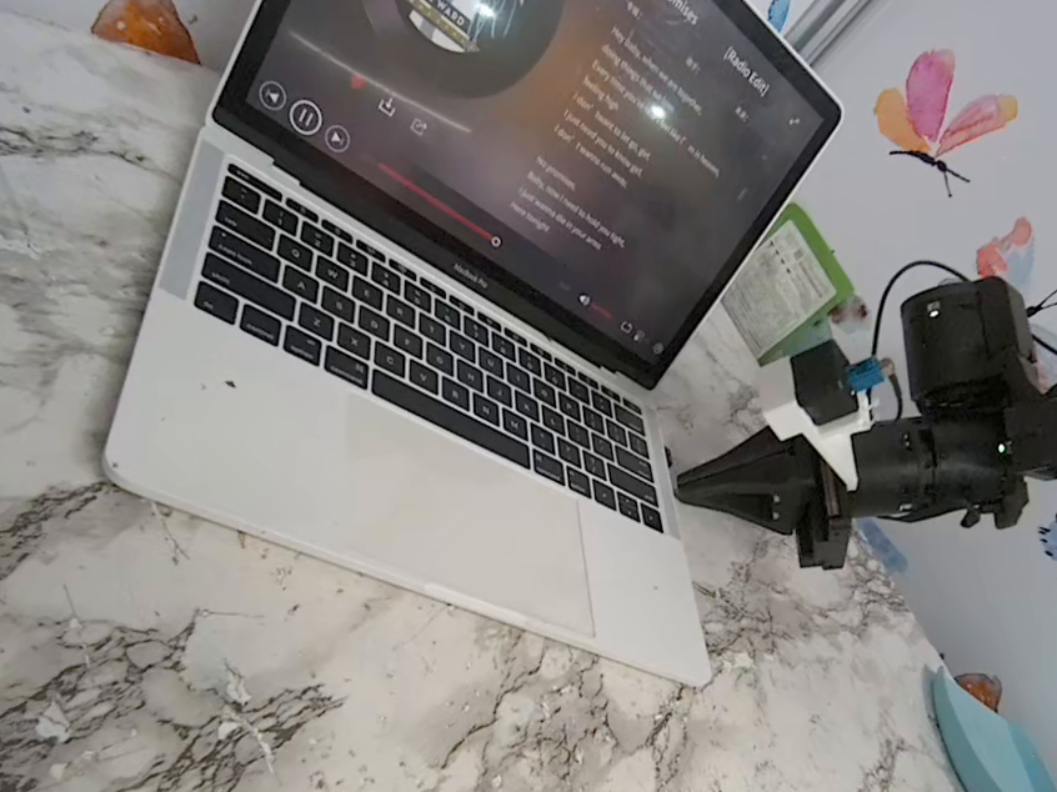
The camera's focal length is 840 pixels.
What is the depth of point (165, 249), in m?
0.36
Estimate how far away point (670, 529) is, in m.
0.53
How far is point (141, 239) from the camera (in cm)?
36.1
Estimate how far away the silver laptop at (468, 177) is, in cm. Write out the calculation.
Actual span ≈ 30.9 cm
Endpoints: (218, 97), (737, 263)
Span in pixels = √((737 − 218)² + (263 − 97)²) = 545 px
Distance from the camera = focal length × actual span / span in pixels = 840 × 30.9 / 545 = 47.6 cm
